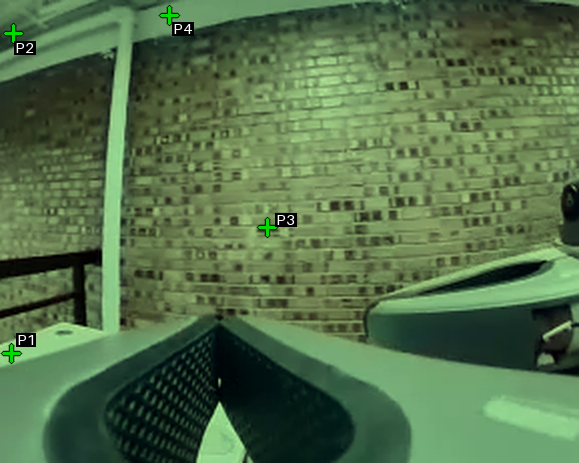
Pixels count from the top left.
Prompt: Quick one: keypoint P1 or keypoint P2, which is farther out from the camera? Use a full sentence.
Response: Of keypoint P2 and keypoint P1, the one with the larger depth is keypoint P2.

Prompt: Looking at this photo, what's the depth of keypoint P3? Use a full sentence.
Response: Relative to the camera, keypoint P3 sits at a depth of 1.57 metres.

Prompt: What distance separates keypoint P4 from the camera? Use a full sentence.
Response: Along the camera's viewing axis, keypoint P4 is 1.53 metres out.

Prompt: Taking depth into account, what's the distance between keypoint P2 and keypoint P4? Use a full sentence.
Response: The segment joining keypoint P2 and keypoint P4 has a length of 1.82 metres.

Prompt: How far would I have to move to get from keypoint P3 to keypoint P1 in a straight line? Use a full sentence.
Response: Going straight from keypoint P3 to keypoint P1 covers 1.21 metres.

